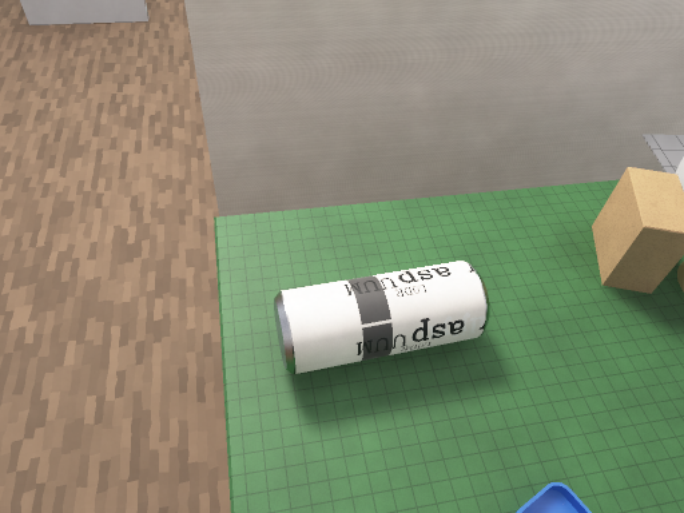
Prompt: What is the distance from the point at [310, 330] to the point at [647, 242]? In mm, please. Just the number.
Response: 245

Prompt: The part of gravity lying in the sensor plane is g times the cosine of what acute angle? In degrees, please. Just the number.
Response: 50

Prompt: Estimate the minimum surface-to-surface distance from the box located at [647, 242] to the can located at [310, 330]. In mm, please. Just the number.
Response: 119

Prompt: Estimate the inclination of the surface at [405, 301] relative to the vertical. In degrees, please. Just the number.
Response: 71

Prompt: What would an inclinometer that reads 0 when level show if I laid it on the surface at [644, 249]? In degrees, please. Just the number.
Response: 90

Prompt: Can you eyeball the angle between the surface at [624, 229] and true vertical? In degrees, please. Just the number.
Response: 0

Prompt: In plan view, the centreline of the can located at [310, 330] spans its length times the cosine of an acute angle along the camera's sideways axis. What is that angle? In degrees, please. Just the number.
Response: 14

